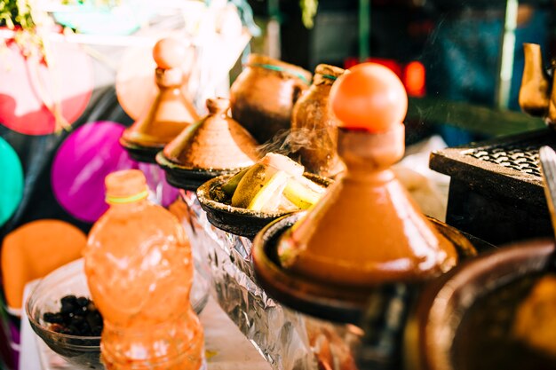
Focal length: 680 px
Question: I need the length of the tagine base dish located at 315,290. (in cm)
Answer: 24.9

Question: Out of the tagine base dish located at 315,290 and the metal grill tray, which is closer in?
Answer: tagine base dish

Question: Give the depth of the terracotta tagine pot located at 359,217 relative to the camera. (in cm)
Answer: 80.0

